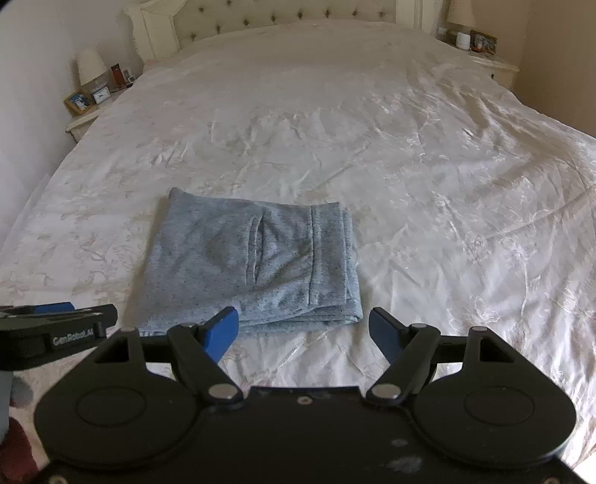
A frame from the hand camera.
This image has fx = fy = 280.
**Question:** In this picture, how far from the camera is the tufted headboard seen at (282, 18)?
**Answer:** approx. 106 centimeters

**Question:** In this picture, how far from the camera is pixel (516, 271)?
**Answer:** approx. 28 centimeters

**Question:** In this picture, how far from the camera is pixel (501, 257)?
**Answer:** approx. 29 centimeters

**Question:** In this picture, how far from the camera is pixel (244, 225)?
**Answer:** approx. 36 centimeters

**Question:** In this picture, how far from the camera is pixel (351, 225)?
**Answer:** approx. 35 centimeters

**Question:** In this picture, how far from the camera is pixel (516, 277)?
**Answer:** approx. 27 centimeters

